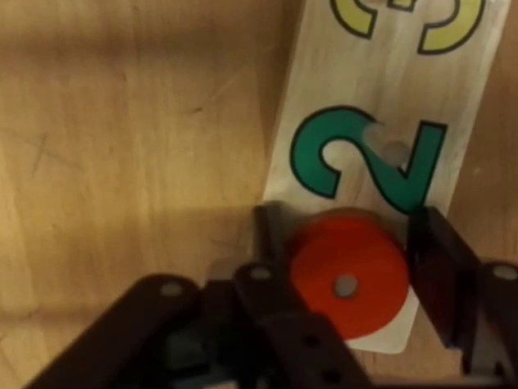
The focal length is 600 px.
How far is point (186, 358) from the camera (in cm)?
11.5
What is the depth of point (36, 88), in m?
0.172
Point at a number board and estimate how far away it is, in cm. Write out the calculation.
Position in the image: (394, 51)
Endpoints: (302, 11), (493, 56)
Span in pixels = sqrt((493 - 302)^2 + (56 - 11)^2) = 196 px
Physical span: about 5.6 cm
Distance from the camera = focal length * physical span / span in pixels = 600 * 5.6 / 196 = 17.1 cm
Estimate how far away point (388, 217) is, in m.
0.179
